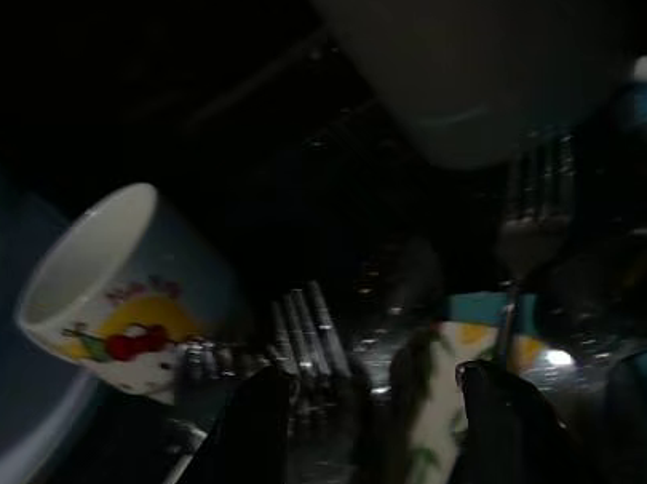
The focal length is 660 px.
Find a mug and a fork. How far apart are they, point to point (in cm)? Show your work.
Mug: pixel (130, 286), depth ≈ 26.7 cm
Fork: pixel (542, 174), depth ≈ 25.6 cm
Offset across the image ≈ 17.0 cm
Depth offset = 26.7 - 25.6 = 1.1 cm
Total distance = √(offset across the image² + depth offset²) = √(17.0² + 1.1²) = 17.0 cm
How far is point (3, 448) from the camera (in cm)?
35.3
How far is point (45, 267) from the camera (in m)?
0.31
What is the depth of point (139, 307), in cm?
27.1
